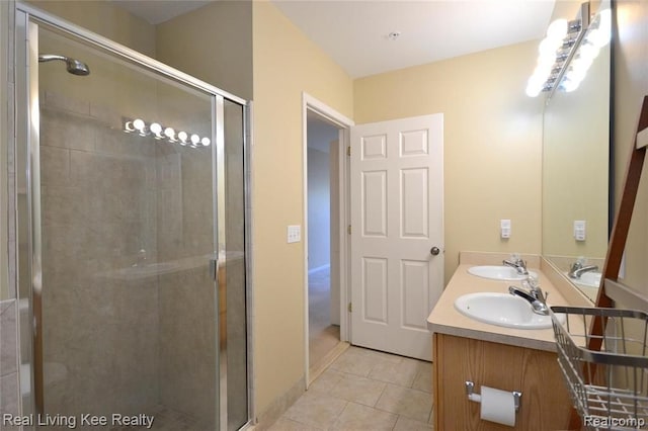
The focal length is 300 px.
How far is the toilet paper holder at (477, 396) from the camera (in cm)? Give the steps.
Edge pixels: (465, 389), (521, 401)
Real span ≈ 21.5 cm
Span in pixels = √((521 - 465)² + (401 - 389)²) = 57 px
Distance = focal length · real span / span in pixels = 300 · 21.5 / 57 = 113.2 cm
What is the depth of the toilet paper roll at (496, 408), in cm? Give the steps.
Edge pixels: (481, 386), (513, 426)
Real span ≈ 18.6 cm
Span in pixels = √((513 - 481)² + (426 - 386)²) = 51 px
Distance = focal length · real span / span in pixels = 300 · 18.6 / 51 = 109.4 cm
